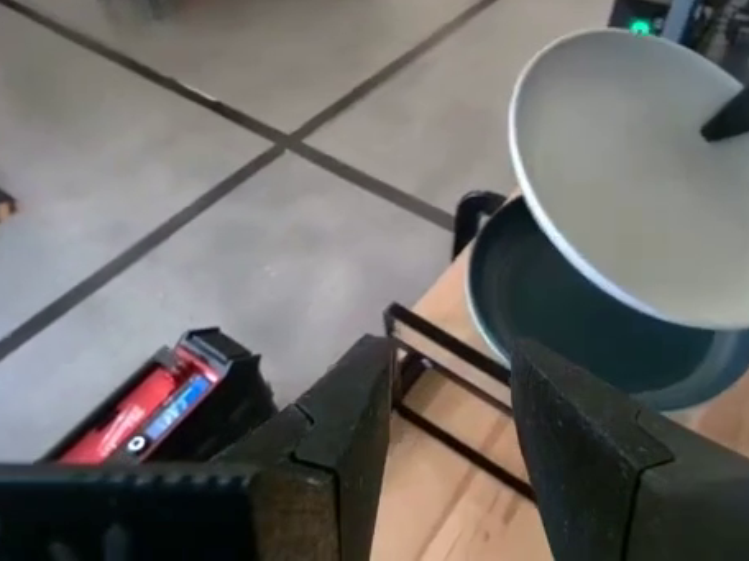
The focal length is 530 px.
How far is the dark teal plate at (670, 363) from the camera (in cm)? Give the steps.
Actual size ≈ 18.0 cm
Edges: (471, 258), (720, 392)
Size in the image = √((720 - 471)² + (392 - 258)²) = 283 px
Depth = focal length × actual size / size in the image = 530 × 18.0 / 283 = 33.7 cm
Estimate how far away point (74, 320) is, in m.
1.683
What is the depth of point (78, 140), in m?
2.311
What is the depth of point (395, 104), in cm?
245.9
